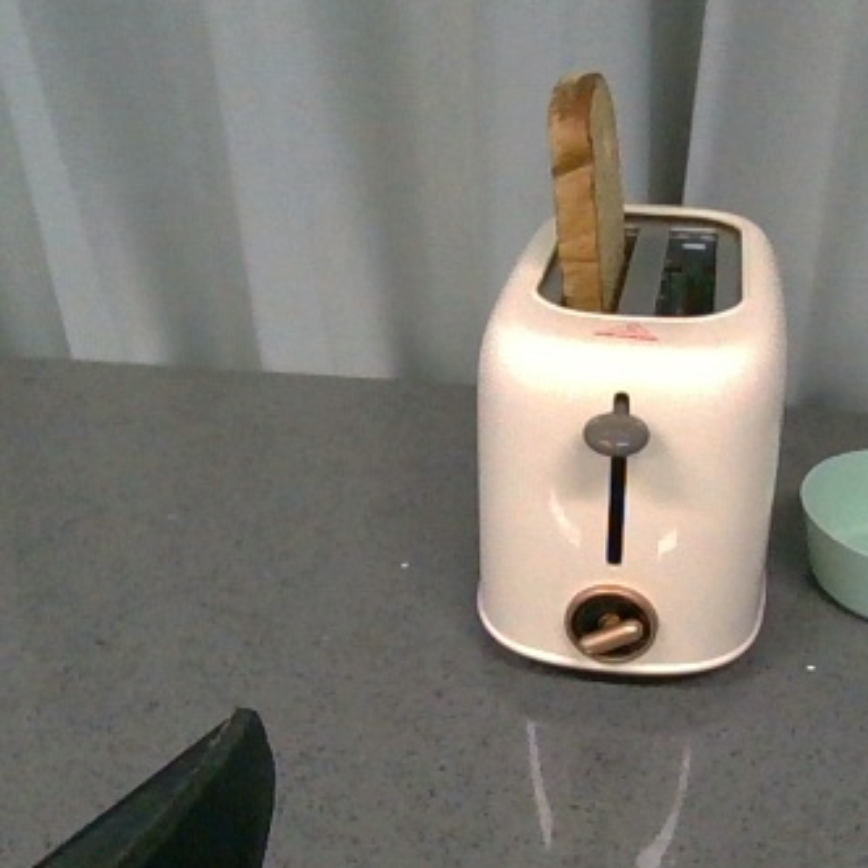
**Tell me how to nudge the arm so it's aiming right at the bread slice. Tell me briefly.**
Approximately 11 millimetres to the left and 3 millimetres up.

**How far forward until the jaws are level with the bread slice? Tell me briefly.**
I'd say 391 millimetres.

